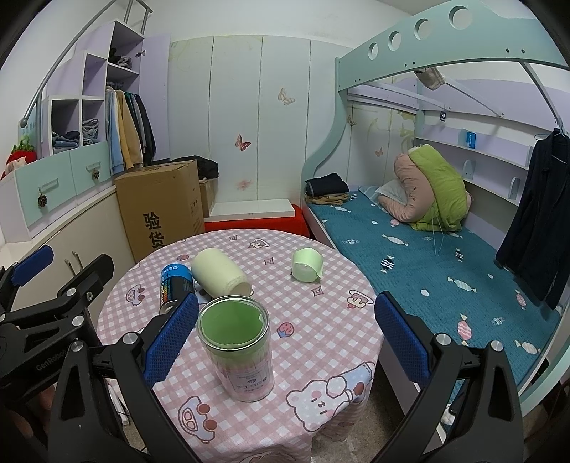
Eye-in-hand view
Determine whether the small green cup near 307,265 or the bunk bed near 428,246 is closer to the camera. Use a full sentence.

In the comparison between the small green cup near 307,265 and the bunk bed near 428,246, the closer to the camera is the small green cup.

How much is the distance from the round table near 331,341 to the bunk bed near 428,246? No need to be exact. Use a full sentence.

Taking depth into account, the round table near 331,341 and the bunk bed near 428,246 are 1.10 metres apart.

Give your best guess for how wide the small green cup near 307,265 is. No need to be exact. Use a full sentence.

Width-wise, the small green cup near 307,265 comes in at 0.06 metres.

